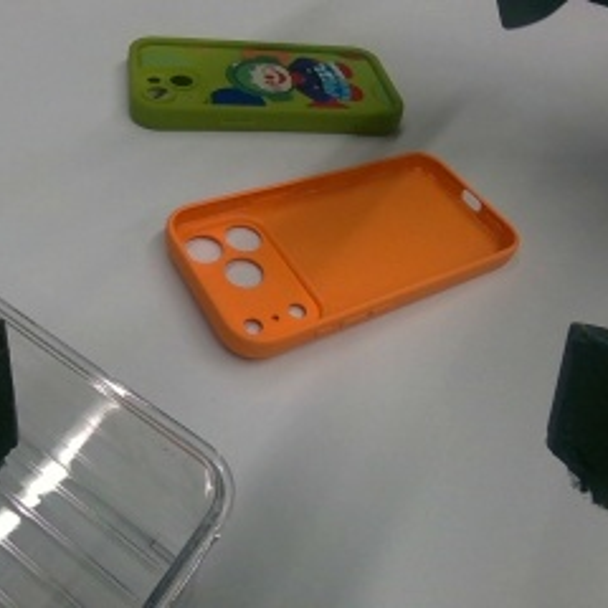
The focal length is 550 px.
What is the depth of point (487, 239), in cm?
26.4
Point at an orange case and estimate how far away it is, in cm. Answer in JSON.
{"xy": [302, 254], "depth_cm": 24.1}
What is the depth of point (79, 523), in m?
0.17
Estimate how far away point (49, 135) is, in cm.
27.3
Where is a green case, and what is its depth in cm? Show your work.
Location: (209, 84)
Edge pixels: (129, 82), (392, 90)
Apparent size = sqrt((392 - 129)^2 + (90 - 82)^2) = 263 px
True size: about 15.0 cm
Depth = focal length * true size / apparent size = 550 * 15.0 / 263 = 31.4 cm
